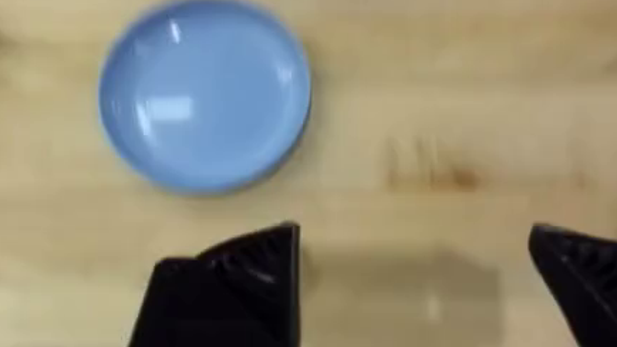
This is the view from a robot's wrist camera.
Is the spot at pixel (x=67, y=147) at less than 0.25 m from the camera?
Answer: No
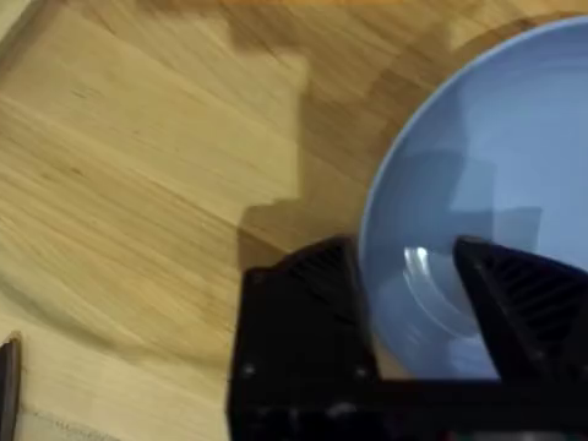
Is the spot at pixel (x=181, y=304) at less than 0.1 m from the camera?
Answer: No
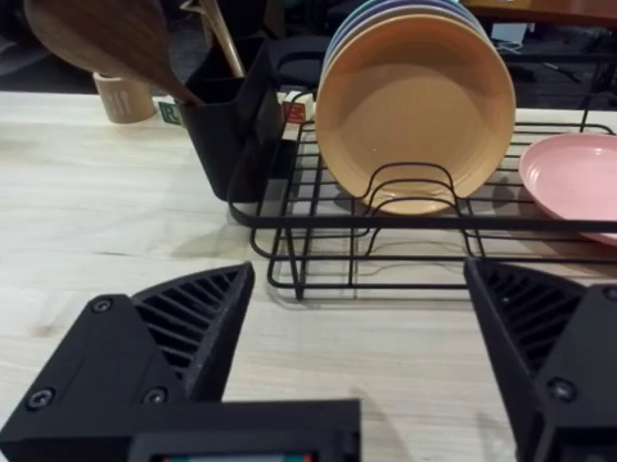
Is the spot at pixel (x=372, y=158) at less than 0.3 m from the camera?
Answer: No
